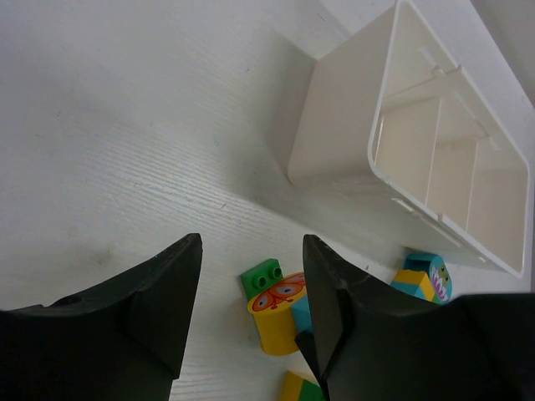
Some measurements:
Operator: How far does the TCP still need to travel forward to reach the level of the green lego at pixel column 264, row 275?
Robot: Around 3.3 cm.
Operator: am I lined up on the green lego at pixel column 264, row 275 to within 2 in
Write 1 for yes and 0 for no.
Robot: 0
